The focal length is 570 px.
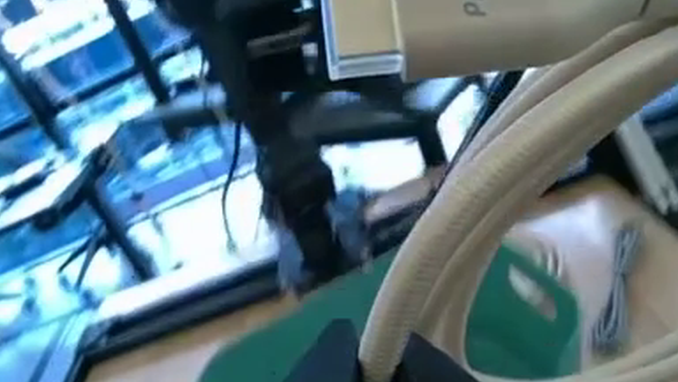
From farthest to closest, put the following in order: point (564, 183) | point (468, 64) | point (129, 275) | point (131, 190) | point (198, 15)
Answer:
1. point (129, 275)
2. point (131, 190)
3. point (564, 183)
4. point (198, 15)
5. point (468, 64)

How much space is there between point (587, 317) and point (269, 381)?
0.299 m

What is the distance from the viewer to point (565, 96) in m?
0.083

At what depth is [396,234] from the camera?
727 millimetres

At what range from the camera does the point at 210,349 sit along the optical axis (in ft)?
2.298

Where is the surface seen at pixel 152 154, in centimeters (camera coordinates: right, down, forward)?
(-113.4, -21.7, 344.7)

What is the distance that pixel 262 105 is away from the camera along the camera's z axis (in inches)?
25.22

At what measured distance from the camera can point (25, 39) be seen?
328.1cm

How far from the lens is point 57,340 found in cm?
290.2

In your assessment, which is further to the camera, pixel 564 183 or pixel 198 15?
pixel 564 183

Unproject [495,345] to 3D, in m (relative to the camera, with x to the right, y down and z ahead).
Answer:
(0.136, 0.136, 0.497)

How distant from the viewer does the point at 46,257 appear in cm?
362.8

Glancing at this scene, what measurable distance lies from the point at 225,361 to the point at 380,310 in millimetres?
438

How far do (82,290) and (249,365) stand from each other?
10.179 feet

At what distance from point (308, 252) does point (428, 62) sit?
63.2cm

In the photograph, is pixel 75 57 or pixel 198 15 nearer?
pixel 198 15

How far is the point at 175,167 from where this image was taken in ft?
11.324

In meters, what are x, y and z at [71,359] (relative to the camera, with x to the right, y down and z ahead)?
(-0.380, 0.239, 0.772)

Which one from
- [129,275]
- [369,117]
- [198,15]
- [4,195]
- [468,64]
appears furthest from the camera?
[129,275]

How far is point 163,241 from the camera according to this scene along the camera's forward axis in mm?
3039

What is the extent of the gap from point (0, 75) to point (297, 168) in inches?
131.77

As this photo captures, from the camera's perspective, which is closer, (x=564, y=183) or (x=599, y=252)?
(x=599, y=252)

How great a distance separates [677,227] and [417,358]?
60.5 cm
